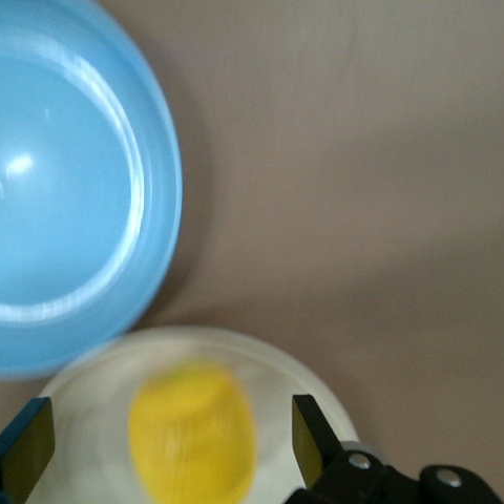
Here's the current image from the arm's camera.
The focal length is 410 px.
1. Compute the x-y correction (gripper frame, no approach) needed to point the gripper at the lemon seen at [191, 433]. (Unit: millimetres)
right: 6 millimetres and down: 30 millimetres
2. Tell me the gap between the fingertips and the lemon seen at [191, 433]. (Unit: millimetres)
41 millimetres
